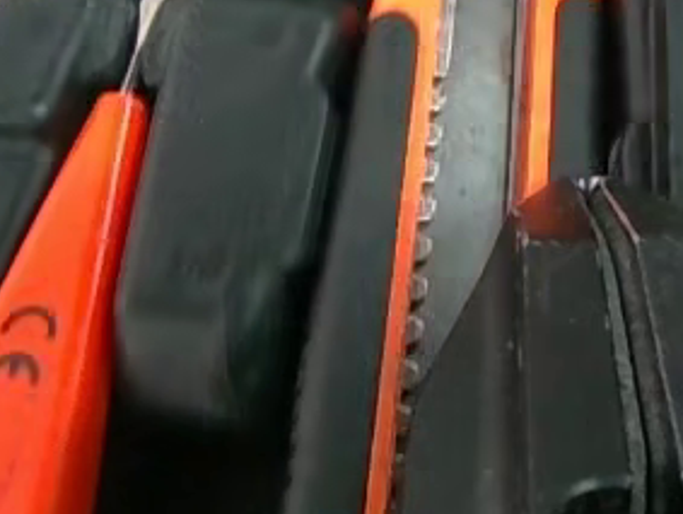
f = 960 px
### Measure the knife at x=466, y=189 to the spot at pixel x=312, y=182, straight line. Roughly is fine. Answer in a sentence.
A straight line from the knife at x=466, y=189 to the spot at pixel x=312, y=182 would be 17 mm long.

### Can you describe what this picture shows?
It is a close-up of hand tools, with a tapered red handle on the left, a dark rounded block beside it, a black and orange tool with a toothed strip in the middle, and dark gripper parts at the lower right.

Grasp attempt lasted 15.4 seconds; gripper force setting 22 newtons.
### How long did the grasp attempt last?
The grasp attempt lasted 15.4 seconds.

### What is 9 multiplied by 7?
9 multiplied by 7 is 63.

### Looking at this photo, what's the depth of the knife at x=466, y=189? Roughly is fine. Answer in a sentence.
The camera is separated from the knife at x=466, y=189 by 106 mm.

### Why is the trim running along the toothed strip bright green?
That trim isn't green; it is orange.

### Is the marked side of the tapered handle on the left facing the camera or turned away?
The marked side is facing the camera.

